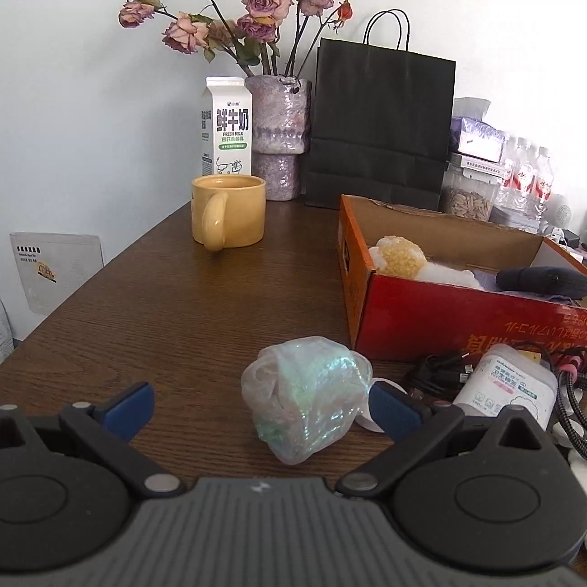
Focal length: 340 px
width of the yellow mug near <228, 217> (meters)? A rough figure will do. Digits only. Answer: 0.09
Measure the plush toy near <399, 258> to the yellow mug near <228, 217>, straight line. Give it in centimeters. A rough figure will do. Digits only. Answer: 21
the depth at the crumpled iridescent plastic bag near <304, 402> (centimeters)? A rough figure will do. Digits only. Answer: 14
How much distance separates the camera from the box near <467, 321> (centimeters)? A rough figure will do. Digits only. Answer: 21
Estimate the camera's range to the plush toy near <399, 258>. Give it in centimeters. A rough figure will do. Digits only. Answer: 27
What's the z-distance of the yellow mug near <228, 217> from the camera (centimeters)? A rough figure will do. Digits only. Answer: 39
